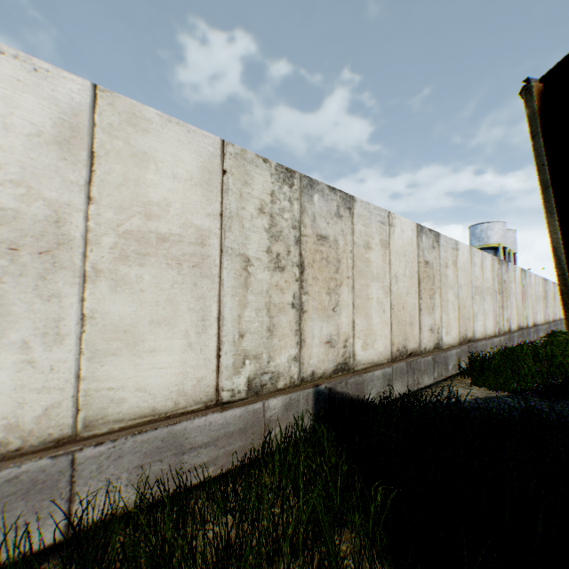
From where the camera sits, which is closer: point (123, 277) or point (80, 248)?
point (80, 248)

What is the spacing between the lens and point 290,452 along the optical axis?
292 cm

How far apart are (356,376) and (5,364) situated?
4.21 meters

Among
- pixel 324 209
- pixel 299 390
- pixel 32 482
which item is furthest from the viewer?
pixel 324 209

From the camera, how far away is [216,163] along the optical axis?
3162 mm

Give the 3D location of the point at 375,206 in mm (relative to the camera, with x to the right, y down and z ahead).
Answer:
(1703, -1454, 5316)

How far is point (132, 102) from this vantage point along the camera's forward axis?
2.62 m

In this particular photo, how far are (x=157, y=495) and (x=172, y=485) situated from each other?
25 cm

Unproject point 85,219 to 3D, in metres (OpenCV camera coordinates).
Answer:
(-1.64, -0.54, 2.35)

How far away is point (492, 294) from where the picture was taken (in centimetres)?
1035

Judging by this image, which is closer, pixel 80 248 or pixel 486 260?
pixel 80 248

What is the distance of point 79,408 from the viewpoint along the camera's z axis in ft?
7.43

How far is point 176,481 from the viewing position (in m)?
2.69

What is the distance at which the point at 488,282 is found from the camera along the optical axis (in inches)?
395

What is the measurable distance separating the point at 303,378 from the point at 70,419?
2570 millimetres

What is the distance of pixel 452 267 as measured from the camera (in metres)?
7.82

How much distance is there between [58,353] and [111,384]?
18.7 inches

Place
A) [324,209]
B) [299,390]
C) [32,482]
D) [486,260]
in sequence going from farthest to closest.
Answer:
[486,260] → [324,209] → [299,390] → [32,482]

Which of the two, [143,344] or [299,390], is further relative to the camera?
[299,390]

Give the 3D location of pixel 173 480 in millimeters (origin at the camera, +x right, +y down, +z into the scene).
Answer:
(-1014, 1797, 2607)

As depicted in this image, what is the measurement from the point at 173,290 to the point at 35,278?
3.38 ft

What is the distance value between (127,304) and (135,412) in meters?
0.96

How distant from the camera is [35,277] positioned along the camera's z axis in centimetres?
212
